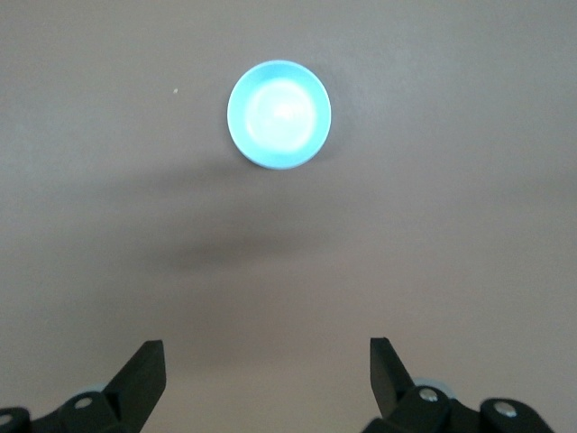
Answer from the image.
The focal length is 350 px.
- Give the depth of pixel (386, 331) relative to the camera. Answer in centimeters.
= 51.3
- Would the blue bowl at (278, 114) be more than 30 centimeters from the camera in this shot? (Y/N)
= Y
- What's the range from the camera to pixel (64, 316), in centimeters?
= 51.0
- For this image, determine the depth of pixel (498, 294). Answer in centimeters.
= 49.8
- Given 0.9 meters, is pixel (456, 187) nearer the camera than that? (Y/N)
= Y
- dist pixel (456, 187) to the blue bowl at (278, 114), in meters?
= 0.255
